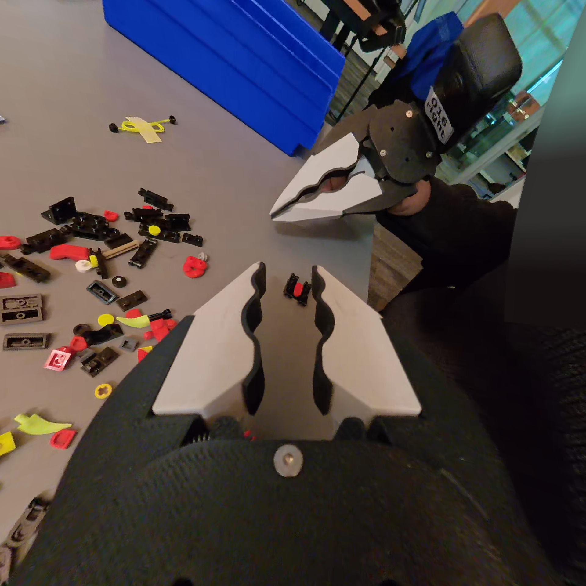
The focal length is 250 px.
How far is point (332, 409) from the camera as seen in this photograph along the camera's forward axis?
74mm

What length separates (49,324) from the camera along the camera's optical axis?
138mm

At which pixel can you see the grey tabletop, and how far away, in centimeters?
(221,177), 27.0 centimeters

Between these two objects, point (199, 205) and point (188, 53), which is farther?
point (188, 53)

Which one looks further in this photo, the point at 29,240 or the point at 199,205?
the point at 199,205

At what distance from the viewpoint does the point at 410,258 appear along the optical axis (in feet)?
6.71

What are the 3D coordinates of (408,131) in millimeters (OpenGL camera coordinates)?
(103, 144, -219)

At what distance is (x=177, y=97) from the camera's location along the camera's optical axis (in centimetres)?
29.8

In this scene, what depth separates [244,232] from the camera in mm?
249

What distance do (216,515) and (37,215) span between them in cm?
21.5

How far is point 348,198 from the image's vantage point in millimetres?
222

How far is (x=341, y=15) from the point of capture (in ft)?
3.75

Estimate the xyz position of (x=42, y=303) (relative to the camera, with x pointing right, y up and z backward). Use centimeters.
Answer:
(-14.4, -0.6, -14.1)

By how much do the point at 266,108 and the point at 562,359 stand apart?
0.39 meters

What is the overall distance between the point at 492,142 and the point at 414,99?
315.3 cm

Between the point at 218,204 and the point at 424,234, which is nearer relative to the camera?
the point at 218,204

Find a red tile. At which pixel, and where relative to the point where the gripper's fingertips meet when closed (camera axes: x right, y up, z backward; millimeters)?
[298,288], offset (5, -10, -87)

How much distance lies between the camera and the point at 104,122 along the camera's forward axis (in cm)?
22.4

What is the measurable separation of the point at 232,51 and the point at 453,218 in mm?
340
